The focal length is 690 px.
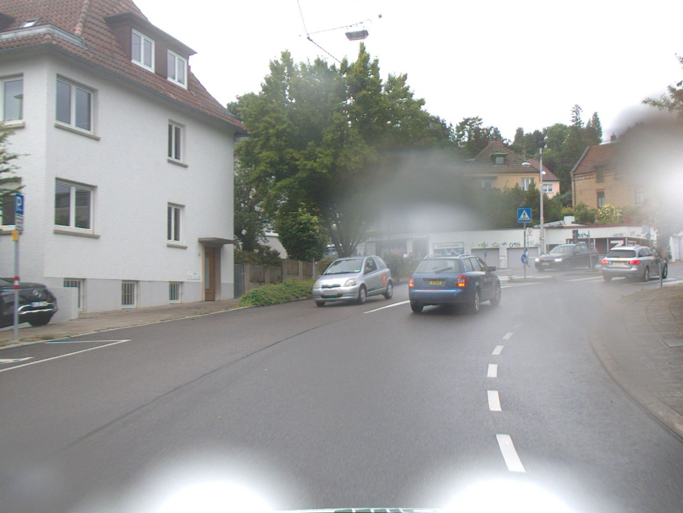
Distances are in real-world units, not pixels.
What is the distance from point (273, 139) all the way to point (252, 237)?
31.3ft

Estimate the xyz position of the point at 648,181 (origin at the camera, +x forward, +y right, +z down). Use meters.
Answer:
(9.88, 4.44, -1.03)

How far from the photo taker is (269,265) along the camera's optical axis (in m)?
34.8

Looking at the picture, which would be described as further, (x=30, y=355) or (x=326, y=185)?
(x=326, y=185)

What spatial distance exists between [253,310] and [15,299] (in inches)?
338

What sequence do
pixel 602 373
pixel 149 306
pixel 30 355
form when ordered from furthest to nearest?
pixel 149 306, pixel 30 355, pixel 602 373

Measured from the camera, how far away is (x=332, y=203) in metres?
32.5

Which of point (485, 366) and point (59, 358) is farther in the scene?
point (59, 358)

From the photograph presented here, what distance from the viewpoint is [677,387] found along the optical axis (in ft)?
24.8

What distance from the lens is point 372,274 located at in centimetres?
2269

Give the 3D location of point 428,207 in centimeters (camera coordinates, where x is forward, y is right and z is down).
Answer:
(6676, 847, -448)

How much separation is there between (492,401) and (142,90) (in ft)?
66.9

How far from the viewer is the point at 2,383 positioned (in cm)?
931

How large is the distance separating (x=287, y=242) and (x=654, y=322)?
103ft

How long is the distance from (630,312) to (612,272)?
13771 millimetres

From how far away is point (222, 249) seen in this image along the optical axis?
29.3m

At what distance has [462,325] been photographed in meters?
14.7

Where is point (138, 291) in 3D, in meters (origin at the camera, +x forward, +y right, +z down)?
(24.18, -7.06, 1.15)

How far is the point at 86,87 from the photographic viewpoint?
866 inches

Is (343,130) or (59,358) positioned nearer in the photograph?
(59,358)

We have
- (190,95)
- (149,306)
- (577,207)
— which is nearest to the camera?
(149,306)

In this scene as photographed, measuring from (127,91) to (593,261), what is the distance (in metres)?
23.7

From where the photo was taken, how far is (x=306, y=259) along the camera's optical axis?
139ft
